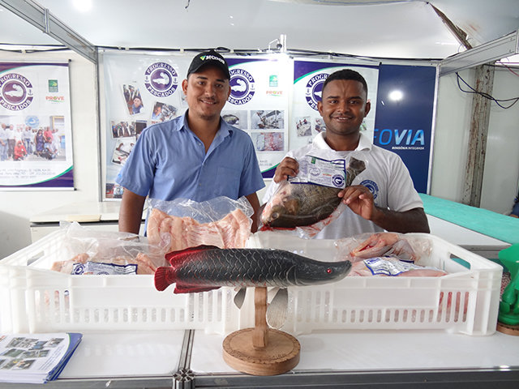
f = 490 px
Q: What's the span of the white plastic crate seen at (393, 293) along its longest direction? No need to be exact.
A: roughly 2 ft
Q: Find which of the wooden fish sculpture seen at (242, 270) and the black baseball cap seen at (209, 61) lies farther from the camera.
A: the black baseball cap
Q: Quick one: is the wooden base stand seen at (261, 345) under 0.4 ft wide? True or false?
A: false
